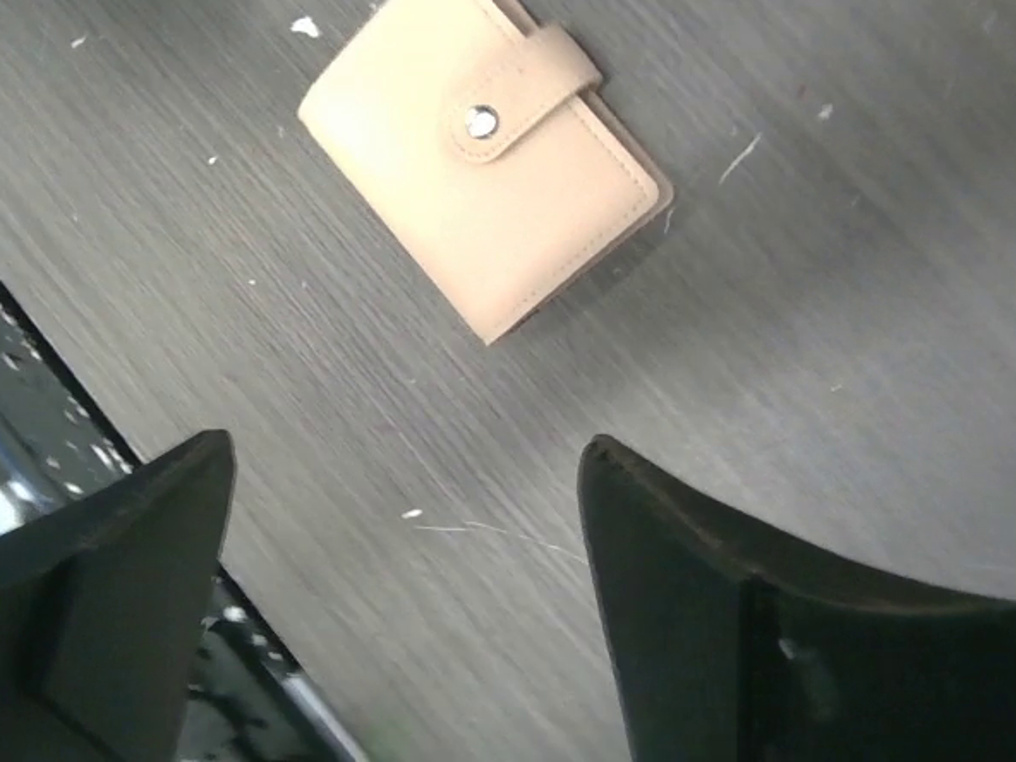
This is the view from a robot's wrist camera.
- How wide do my fingers need to spread to hold the card holder?
- It's about 4.1 inches across.
- Depth reading at the card holder?
- Its depth is about 9.0 inches.
